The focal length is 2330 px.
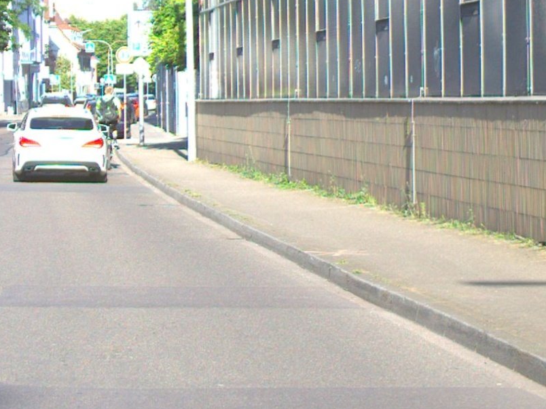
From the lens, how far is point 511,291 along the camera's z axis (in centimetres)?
1805

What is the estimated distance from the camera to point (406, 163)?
28661 millimetres

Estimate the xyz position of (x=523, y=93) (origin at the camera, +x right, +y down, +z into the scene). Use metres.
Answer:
(2.43, -1.07, 22.75)

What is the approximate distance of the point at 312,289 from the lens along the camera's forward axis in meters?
20.0

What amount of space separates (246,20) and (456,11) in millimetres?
20494

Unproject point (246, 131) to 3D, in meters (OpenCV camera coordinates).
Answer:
(-0.51, -1.42, 45.67)

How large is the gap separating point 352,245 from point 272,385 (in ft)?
34.7

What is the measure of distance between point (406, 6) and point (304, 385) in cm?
1612

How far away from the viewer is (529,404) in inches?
487

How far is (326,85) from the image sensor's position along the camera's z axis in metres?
35.6

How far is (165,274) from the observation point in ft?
70.7

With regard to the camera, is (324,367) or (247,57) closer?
(324,367)

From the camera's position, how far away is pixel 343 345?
1530cm

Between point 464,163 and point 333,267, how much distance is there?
4073 mm

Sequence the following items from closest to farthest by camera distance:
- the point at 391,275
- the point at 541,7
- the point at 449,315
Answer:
1. the point at 449,315
2. the point at 391,275
3. the point at 541,7

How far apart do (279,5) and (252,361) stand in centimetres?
2750

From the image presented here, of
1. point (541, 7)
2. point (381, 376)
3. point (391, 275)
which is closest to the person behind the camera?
point (381, 376)

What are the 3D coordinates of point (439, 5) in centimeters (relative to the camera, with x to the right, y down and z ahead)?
(190, -227, 2671)

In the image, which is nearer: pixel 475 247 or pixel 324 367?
pixel 324 367

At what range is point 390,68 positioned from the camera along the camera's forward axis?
3042 cm

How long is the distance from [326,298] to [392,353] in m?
4.24

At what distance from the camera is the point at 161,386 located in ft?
42.5

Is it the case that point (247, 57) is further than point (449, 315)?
Yes
